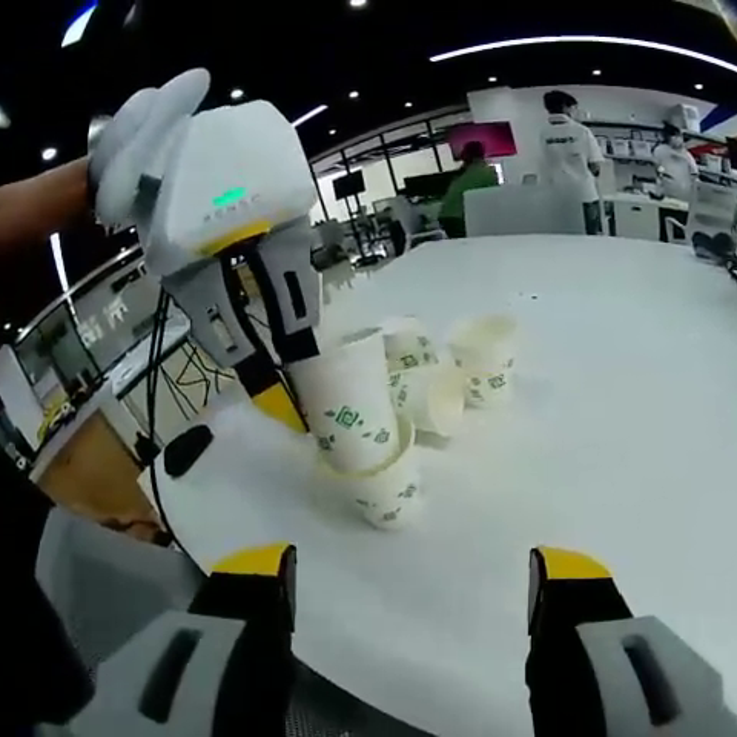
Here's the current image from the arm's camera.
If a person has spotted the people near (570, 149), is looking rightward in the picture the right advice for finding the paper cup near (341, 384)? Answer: no
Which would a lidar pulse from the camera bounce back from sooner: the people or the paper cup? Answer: the paper cup
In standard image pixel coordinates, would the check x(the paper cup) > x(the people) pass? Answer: no
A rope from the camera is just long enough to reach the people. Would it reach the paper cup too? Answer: yes
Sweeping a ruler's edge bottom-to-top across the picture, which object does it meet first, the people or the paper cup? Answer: the paper cup
